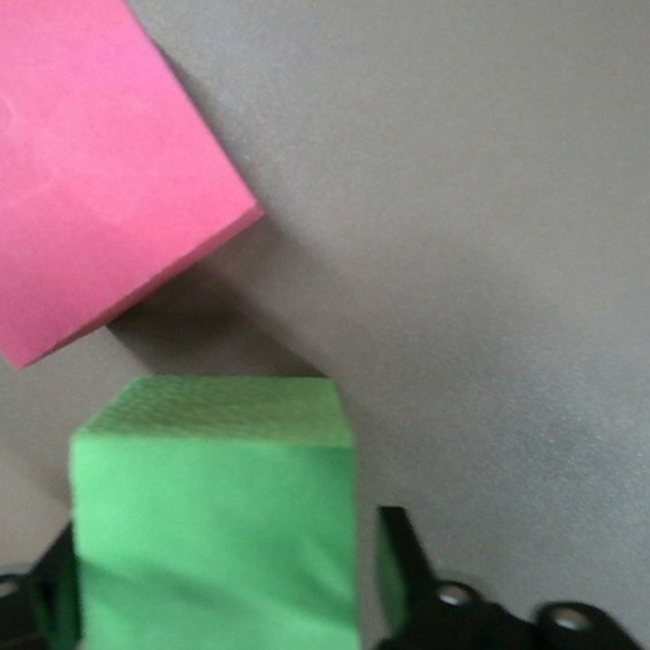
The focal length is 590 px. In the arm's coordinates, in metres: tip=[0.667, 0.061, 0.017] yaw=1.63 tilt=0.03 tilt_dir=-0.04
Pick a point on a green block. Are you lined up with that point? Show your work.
Green block: at (216, 470)
Spot straight below the gripper: (244, 546)
Error right in the image ≈ -0.002 m
Error up in the image ≈ 0.038 m
Image right, in the arm's axes = (cos(yaw), sin(yaw)) = (cos(1.63), sin(1.63)) = (-0.059, 0.998)
Image up, in the arm's axes = (-sin(yaw), cos(yaw)) = (-0.998, -0.059)
Move = error right × image right + error up × image up = -0.002 × (-0.059, 0.998) + 0.038 × (-0.998, -0.059) = (-0.038, -0.004) m
Goal = tip + move = (0.667, 0.061) + (-0.038, -0.004) = (0.629, 0.057) m
Length of the move = √((-0.038)² + (-0.004)²) = 0.038 m
Lined up (within 0.02 m)? 0.038 ≥ 0.02, so no
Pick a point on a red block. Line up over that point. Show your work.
Red block: at (41, 149)
Spot straight below the gripper: (244, 546)
Error right in the image ≈ -0.032 m
Error up in the image ≈ 0.102 m
Image right, in the arm's axes = (cos(yaw), sin(yaw)) = (cos(1.63), sin(1.63)) = (-0.059, 0.998)
Image up, in the arm's axes = (-sin(yaw), cos(yaw)) = (-0.998, -0.059)
Move = error right × image right + error up × image up = -0.032 × (-0.059, 0.998) + 0.102 × (-0.998, -0.059) = (-0.100, -0.038) m
Goal = tip + move = (0.667, 0.061) + (-0.100, -0.038) = (0.567, 0.023) m
Length of the move = √((-0.100)² + (-0.038)²) = 0.107 m
Lined up before moving (within 0.02 m)? 0.107 ≥ 0.02, so no
